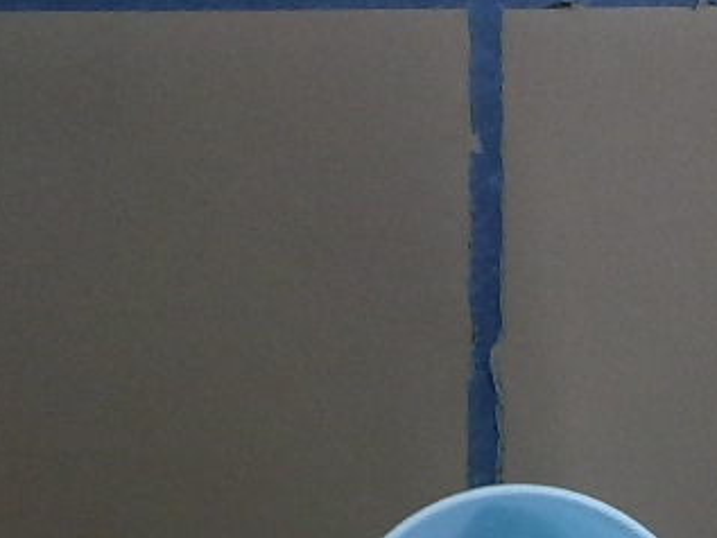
What's the distance to point (279, 243) from the camera position?
11.5 inches
What's the distance between point (478, 114) and point (695, 516)?
4.9 inches
Length of the straight line joining point (559, 378) and point (559, 98)?
3.1 inches
